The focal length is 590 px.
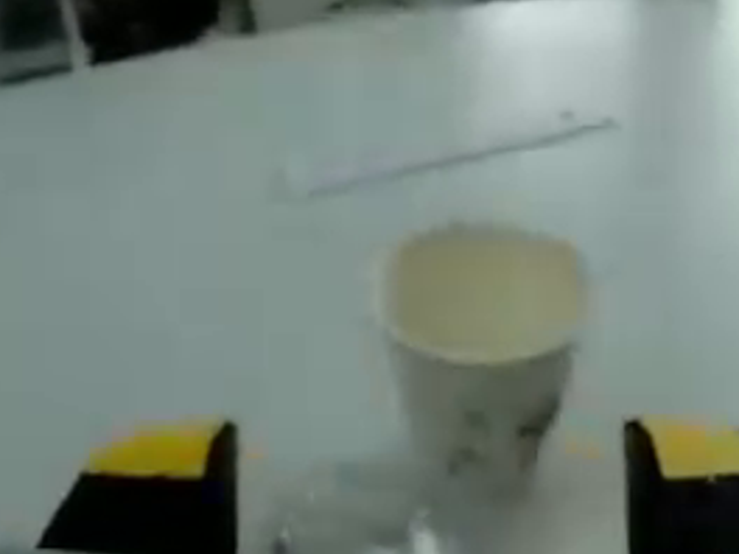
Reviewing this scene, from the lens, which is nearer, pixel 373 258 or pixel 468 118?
pixel 373 258

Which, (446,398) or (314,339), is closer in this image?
(446,398)

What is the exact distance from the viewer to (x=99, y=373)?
0.890 ft

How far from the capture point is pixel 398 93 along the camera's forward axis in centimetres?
58.4

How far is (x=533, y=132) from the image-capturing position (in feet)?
1.535

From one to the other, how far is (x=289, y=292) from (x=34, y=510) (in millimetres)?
175

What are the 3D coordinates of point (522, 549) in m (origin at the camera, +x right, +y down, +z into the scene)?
(0.048, 0.094, 0.181)

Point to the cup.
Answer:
[482,331]

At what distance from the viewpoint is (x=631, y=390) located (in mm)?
232

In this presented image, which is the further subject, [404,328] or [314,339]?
[314,339]

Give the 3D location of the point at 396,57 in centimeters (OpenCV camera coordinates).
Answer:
(3.1, -27.7, 71.6)

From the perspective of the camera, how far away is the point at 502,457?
0.183 meters

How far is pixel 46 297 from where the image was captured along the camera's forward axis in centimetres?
32.7

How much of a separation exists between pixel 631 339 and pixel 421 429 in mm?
126

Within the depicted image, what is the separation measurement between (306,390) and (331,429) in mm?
26

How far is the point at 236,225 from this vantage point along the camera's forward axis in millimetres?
383

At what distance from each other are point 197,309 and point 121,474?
0.223 meters

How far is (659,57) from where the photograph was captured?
25.55 inches
